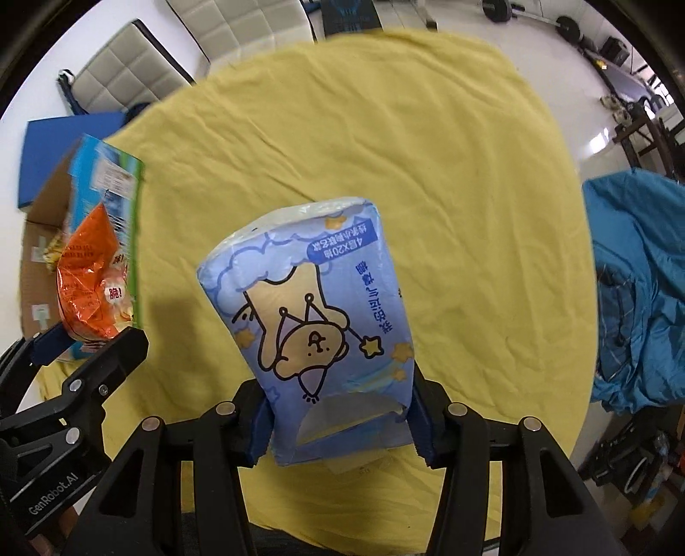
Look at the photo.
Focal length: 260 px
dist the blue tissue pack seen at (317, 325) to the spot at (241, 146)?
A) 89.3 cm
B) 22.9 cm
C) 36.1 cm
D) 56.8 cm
B
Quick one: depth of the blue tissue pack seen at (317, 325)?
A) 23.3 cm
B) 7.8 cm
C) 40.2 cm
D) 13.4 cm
B
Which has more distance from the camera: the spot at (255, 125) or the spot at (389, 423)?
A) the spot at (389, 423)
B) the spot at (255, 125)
B
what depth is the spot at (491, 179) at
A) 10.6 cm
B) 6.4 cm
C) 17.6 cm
C
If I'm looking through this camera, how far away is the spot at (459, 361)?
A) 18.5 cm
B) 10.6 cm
A
